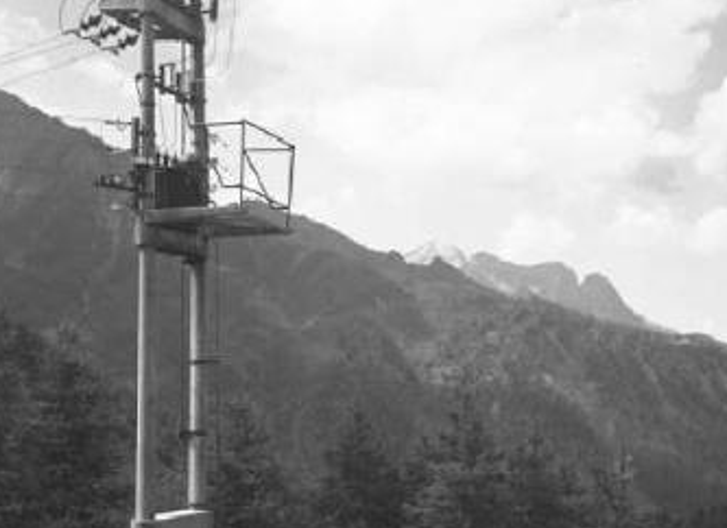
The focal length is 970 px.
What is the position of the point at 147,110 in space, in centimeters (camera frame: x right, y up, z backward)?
(-341, 242, -1535)

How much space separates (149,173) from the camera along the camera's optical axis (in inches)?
600

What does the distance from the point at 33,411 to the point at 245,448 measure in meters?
7.15

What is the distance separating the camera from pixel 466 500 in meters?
31.3

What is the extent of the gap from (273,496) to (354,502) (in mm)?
14332

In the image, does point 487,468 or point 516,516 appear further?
point 516,516

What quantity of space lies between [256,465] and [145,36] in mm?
18631

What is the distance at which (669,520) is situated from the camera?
225 ft

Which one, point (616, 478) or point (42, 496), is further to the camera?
point (616, 478)

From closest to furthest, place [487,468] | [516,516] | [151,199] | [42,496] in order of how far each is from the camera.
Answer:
[151,199] < [42,496] < [487,468] < [516,516]

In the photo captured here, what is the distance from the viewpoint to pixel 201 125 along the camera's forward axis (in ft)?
52.3

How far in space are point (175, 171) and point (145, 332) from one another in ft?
8.73

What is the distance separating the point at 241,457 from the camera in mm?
30728

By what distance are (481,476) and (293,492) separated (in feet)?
23.1

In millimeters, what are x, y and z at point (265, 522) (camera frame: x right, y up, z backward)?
(-3130, -8247, -30321)

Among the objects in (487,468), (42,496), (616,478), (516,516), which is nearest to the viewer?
(42,496)

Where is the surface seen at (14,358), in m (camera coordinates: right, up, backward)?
(-12.91, -3.50, -35.08)

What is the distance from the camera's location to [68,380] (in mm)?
27044

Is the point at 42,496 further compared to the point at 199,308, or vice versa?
the point at 42,496

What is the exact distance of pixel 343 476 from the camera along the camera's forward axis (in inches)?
1770

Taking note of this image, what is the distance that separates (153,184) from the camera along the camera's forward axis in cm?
1521

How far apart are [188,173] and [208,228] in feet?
3.07

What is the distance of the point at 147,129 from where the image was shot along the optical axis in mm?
15343
